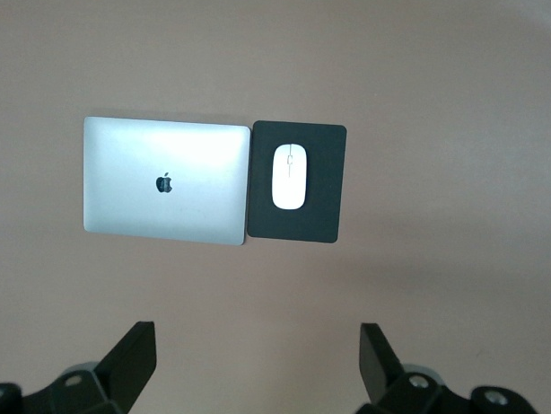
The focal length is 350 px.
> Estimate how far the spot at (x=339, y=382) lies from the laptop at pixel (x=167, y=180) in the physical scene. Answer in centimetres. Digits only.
49.5
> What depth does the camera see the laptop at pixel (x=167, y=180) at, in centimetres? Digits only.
62.5
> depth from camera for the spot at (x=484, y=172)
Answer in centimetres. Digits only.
59.4
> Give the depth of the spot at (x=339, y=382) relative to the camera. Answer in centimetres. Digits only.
65.3
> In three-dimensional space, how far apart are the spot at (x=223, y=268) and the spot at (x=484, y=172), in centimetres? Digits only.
49.1
